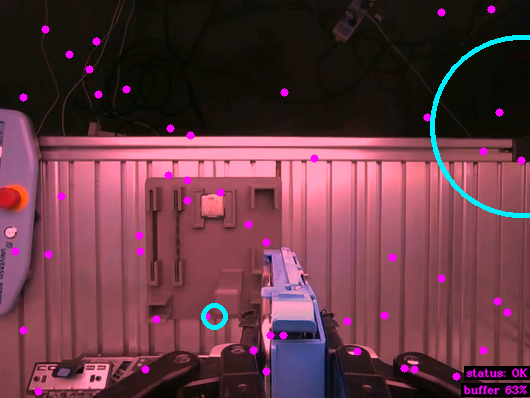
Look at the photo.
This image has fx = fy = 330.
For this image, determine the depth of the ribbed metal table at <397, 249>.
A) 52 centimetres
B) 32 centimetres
A)
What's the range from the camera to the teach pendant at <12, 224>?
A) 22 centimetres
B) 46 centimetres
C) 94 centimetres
B)
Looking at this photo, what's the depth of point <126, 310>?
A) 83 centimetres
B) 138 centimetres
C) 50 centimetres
C)
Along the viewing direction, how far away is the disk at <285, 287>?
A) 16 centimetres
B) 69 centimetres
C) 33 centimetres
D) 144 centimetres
A)
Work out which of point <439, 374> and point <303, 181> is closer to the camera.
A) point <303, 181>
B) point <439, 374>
B)
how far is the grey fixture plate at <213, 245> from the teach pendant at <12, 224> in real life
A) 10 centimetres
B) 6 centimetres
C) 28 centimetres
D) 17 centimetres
C)
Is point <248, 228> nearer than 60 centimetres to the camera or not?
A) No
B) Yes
B)
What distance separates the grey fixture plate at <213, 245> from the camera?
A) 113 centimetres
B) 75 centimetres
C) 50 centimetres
C)
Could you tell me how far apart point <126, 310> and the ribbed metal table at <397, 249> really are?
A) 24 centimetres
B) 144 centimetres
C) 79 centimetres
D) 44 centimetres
D)
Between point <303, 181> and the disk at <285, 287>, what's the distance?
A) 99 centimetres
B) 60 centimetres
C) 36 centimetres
C)
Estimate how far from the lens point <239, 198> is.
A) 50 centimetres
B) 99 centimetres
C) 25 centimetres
A)
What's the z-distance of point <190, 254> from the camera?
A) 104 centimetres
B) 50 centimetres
B)
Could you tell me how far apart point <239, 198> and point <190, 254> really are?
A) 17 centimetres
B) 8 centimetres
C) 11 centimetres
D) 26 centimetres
C)
